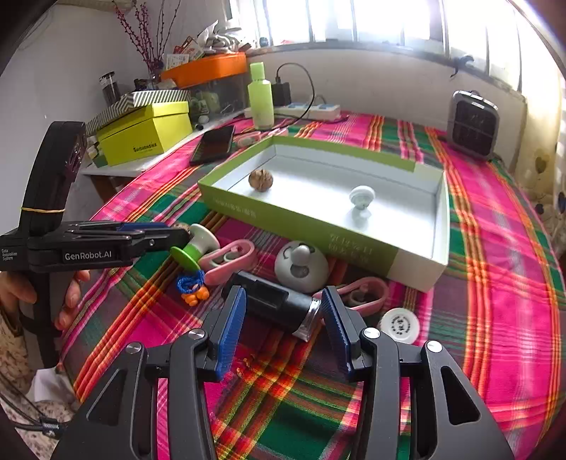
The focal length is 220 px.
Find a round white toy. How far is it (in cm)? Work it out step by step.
Location: (301, 267)
Endpoints: (276, 256), (327, 277)
Apparent size = √((327 - 276)² + (277 - 256)²) = 55 px
True size ≈ 4.0 cm
Distance = focal length × true size / apparent size = 220 × 4.0 / 55 = 16.0 cm
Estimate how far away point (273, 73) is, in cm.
57.9
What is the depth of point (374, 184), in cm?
23.9
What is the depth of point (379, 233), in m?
0.185
